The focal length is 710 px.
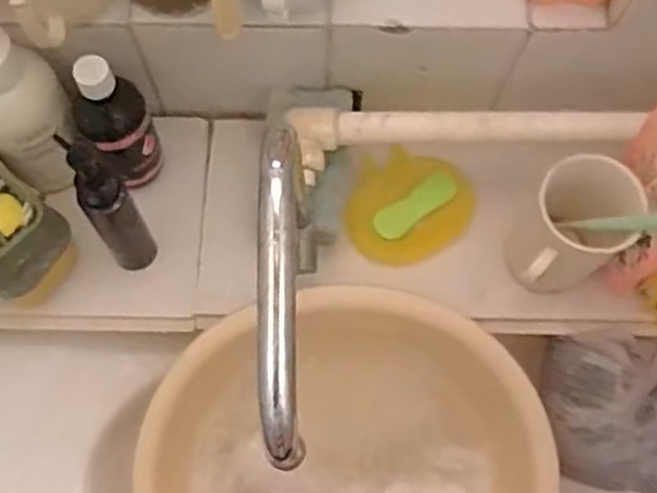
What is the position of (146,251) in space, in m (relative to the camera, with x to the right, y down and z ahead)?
(-0.153, 0.007, 0.590)

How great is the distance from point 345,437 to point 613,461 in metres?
0.229

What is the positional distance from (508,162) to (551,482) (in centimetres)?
27.2

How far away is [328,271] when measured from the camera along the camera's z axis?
599 millimetres

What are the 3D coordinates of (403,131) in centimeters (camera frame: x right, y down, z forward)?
(5.7, -8.6, 56.9)

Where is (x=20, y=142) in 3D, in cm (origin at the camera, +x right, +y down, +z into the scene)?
(-24.2, -7.7, 55.7)

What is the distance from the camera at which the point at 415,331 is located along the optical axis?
1.806 ft

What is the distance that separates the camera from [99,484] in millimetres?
577

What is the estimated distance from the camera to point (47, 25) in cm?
50.8

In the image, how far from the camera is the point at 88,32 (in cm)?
53.9

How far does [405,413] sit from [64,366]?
1.002 ft

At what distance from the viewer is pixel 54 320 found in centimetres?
61.0

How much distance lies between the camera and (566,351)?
592 mm

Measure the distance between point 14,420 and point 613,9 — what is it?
0.575m

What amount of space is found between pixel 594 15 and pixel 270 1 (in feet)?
0.792

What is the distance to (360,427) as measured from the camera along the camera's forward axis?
2.023ft

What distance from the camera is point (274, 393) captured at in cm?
31.3
